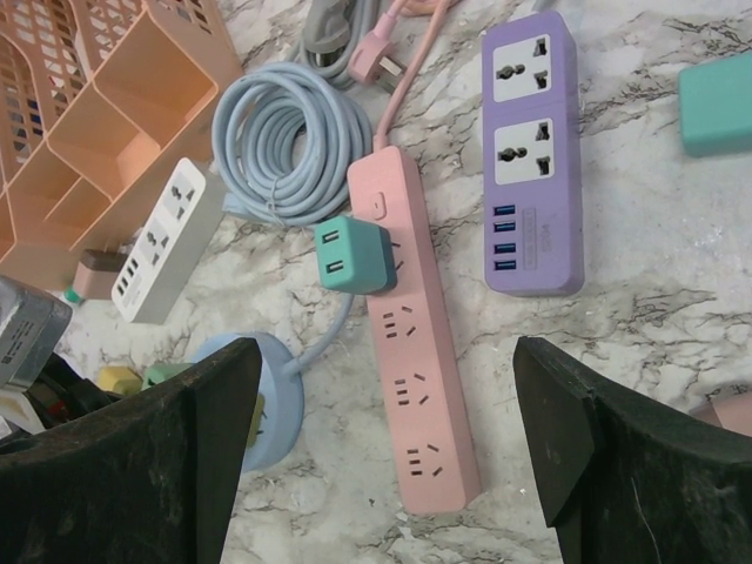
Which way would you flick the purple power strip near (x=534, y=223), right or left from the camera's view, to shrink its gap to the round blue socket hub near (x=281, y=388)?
left
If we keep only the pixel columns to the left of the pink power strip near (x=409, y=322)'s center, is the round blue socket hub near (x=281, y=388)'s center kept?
yes
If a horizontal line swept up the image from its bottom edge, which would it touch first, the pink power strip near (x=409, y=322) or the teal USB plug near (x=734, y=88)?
the pink power strip
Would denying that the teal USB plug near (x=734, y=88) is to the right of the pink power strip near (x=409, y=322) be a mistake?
yes
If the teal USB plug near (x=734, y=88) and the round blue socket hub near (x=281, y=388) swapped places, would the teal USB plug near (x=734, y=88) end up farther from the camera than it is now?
yes
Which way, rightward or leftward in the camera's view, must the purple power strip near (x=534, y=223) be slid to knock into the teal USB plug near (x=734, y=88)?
rightward
